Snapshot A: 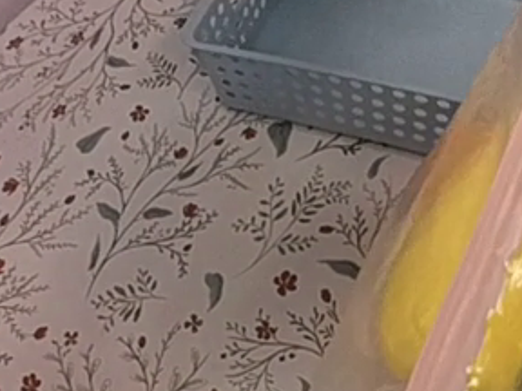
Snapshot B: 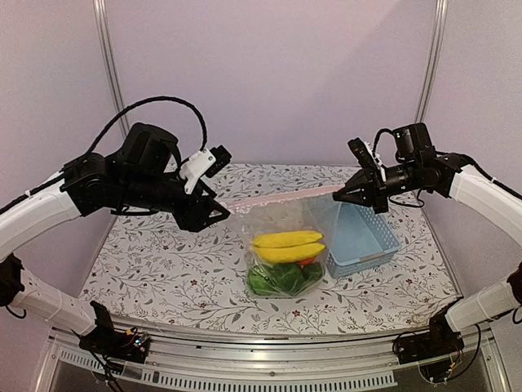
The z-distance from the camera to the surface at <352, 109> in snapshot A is 42.9 cm.
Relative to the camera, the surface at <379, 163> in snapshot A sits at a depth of 44.9 cm.
